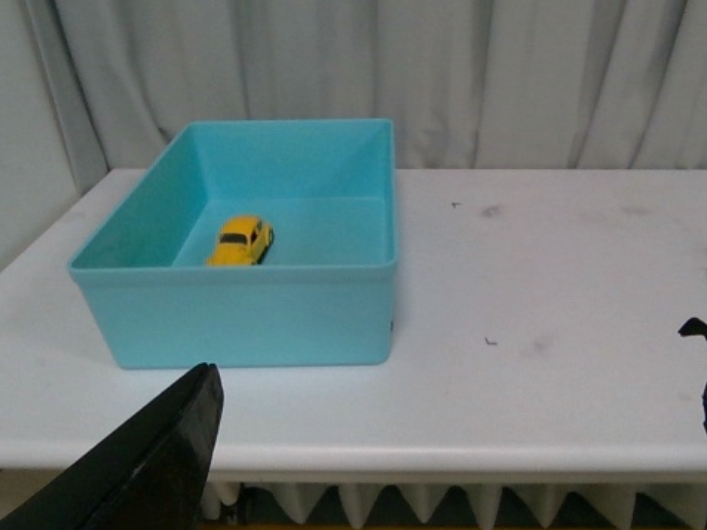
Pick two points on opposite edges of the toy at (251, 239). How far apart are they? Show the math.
Physical size: about 5.7 cm
Edge pixels: (217, 239), (272, 239)
Size in pixels = 272 - 217 = 55 px
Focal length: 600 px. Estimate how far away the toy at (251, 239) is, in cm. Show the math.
Distance = focal length * physical size / size in pixels = 600 * 5.7 / 55 = 62.2 cm
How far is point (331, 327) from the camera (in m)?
0.456
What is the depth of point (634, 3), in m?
0.635
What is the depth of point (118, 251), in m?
0.489
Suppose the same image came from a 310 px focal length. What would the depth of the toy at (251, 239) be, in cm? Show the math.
Distance = focal length * physical size / size in pixels = 310 * 5.7 / 55 = 32.1 cm
